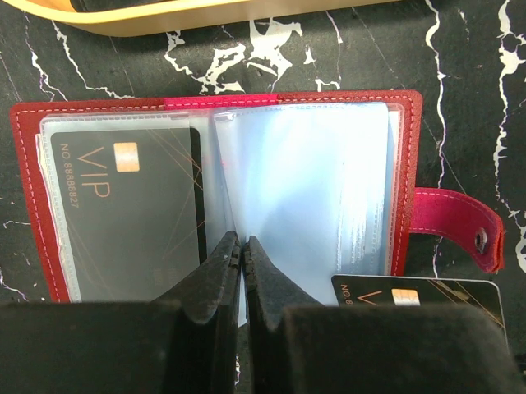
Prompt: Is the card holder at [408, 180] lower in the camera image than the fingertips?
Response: no

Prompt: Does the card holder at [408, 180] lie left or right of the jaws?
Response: right

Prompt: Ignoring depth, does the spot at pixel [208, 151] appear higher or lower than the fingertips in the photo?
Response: higher

